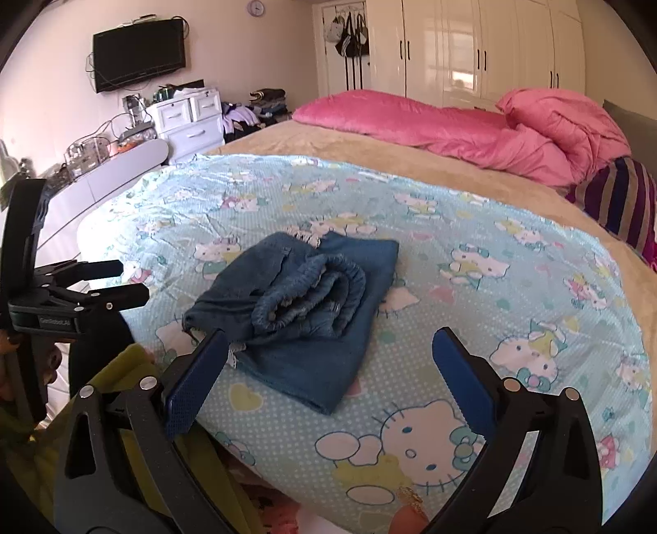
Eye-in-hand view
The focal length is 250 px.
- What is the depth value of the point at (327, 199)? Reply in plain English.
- The point at (327, 199) lies at roughly 51.4 centimeters from the camera.
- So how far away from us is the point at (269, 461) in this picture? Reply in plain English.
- Relative to the camera, the point at (269, 461) sits at a depth of 15.9 centimeters.
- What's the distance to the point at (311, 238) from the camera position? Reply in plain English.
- From the lens, the point at (311, 238) is about 35.0 centimeters away.
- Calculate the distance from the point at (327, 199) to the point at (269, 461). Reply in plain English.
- A string stretched from the point at (327, 199) to the point at (269, 461) would measure 46.6 centimeters.
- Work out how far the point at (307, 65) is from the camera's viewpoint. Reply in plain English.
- The point at (307, 65) lies at roughly 271.1 centimeters from the camera.
